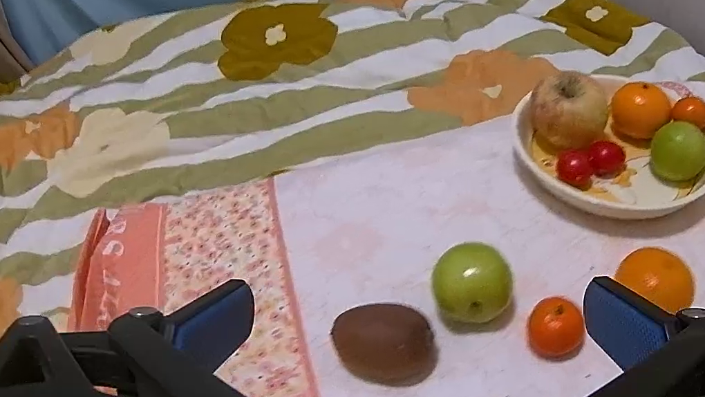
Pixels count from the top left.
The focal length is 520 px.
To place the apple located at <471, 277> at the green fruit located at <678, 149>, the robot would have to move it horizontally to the right in the image.
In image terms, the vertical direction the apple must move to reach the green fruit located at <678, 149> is up.
